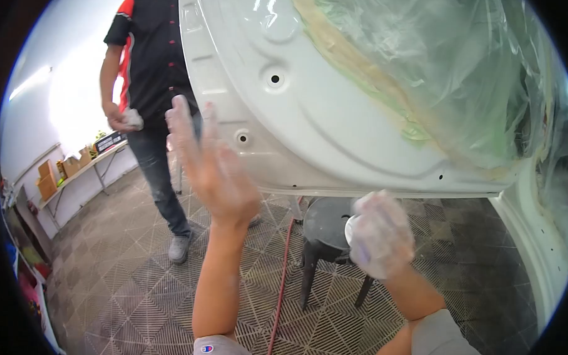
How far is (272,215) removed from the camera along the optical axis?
1.259m

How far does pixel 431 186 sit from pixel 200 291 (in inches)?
15.78

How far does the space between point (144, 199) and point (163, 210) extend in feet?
3.074

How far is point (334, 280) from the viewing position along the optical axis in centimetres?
81.8

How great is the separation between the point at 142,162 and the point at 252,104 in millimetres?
676

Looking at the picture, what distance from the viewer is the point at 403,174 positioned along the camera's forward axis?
0.224 metres

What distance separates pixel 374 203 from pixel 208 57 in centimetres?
26.7

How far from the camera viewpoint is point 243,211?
0.672ft

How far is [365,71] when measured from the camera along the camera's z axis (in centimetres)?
15.5

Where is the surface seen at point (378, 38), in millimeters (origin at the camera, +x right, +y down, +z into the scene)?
(83, -127, 122)

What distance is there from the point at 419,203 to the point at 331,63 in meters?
1.621

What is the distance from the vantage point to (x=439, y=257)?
0.811 meters

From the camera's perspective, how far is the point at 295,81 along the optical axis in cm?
17.4

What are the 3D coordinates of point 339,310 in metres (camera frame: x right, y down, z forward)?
(0.236, 0.593, 0.673)

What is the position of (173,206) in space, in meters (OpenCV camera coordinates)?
(-0.532, 0.137, 0.802)

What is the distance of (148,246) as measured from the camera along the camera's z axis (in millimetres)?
949

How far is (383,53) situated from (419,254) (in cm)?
117.3

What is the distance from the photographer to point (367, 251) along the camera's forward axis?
16.1 centimetres
